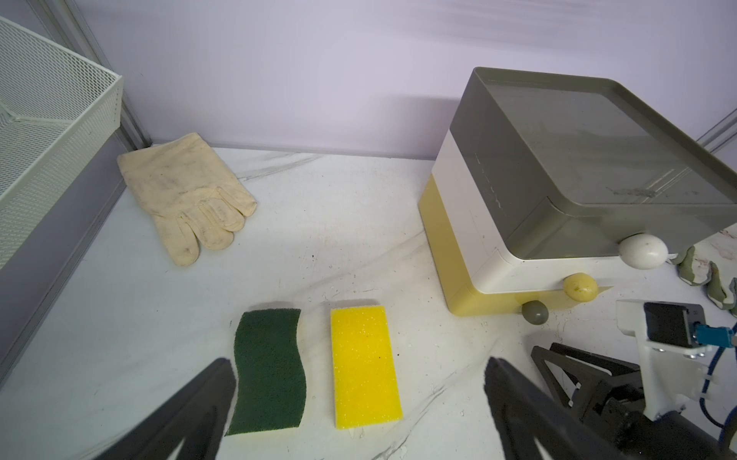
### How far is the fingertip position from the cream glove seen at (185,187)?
43.6cm

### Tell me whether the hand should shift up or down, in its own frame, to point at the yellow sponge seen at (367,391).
down

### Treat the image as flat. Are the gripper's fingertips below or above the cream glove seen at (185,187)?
below

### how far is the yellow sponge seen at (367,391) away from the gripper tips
21.3cm

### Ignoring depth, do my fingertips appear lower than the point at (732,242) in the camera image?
yes

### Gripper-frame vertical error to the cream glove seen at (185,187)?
down: 4.8cm

